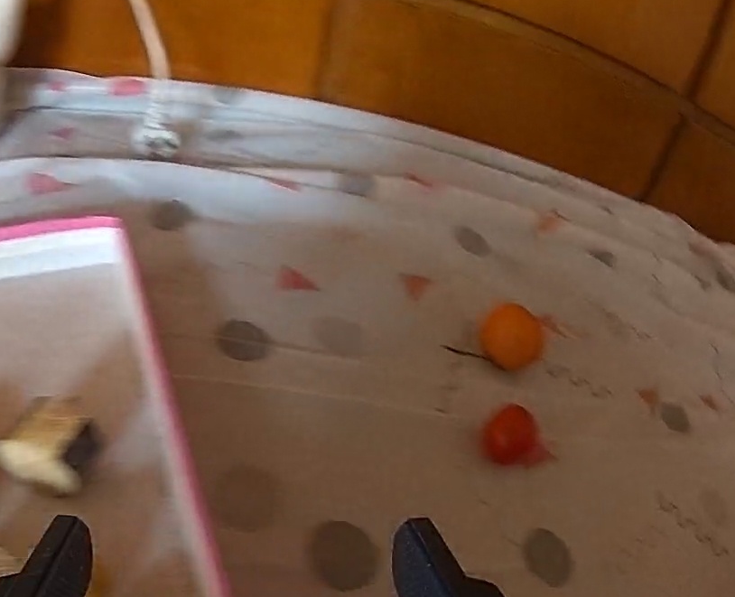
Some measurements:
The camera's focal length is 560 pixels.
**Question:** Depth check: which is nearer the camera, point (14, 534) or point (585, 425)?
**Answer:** point (14, 534)

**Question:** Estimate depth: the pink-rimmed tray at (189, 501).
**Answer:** 169 mm

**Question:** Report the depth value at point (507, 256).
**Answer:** 423 mm

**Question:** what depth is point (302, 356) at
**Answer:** 276 mm

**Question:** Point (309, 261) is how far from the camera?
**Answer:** 341 mm

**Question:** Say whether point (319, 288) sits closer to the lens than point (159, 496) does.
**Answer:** no

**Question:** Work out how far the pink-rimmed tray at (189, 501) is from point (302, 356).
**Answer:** 117 mm

